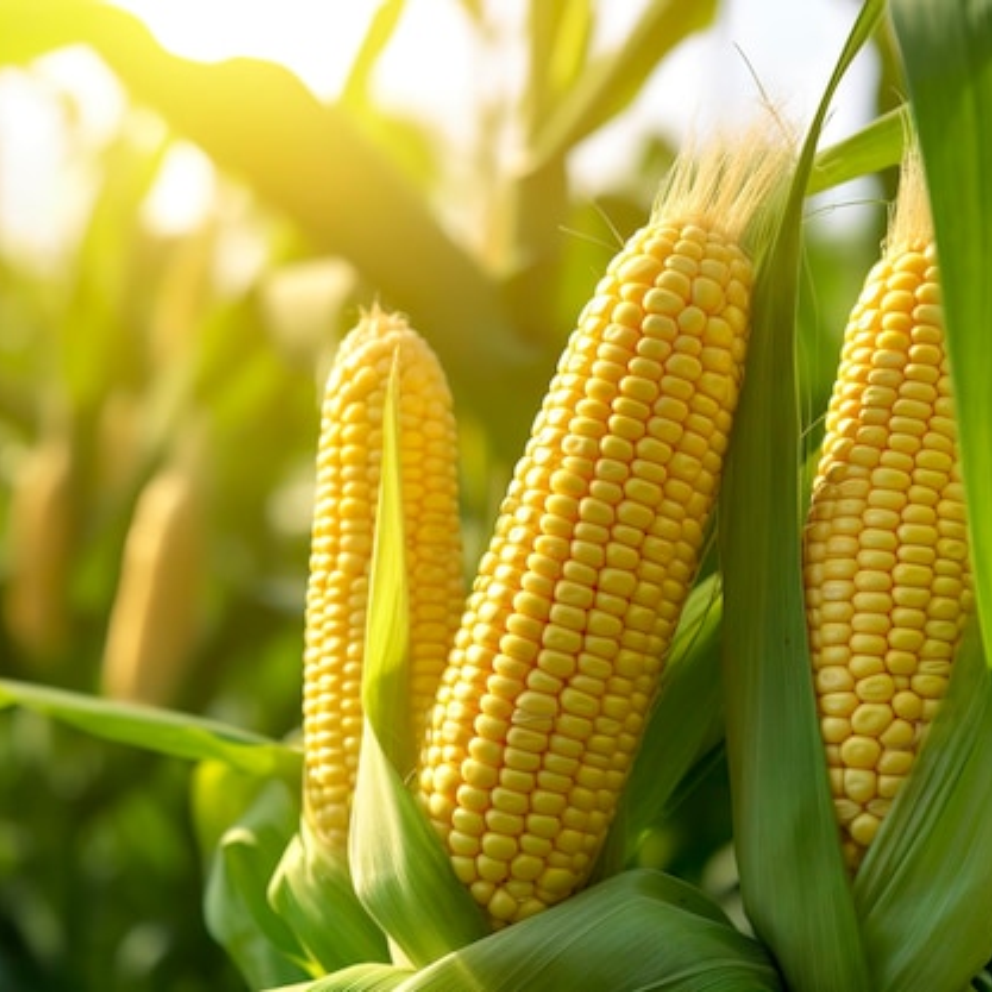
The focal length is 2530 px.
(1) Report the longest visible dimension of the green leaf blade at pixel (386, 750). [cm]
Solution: around 14 centimeters
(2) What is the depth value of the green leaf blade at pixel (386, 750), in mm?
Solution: around 612 millimeters
